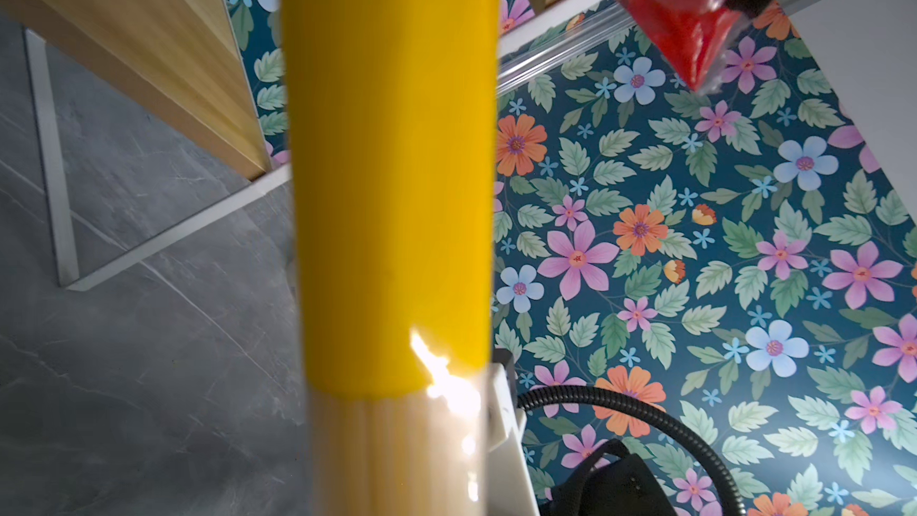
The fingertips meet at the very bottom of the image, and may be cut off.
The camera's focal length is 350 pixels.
**Question:** Does the end effector need a leftward or rightward shift to align with the red-ended packet?
**Answer:** Right

**Question:** Need the vertical delta between the gripper's pointing axis and the red-ended packet in gripper coordinates.
**Answer:** 11.4 cm up

**Question:** What forward advance puts the fingertips level with the red-ended packet?
**Answer:** 7.8 cm

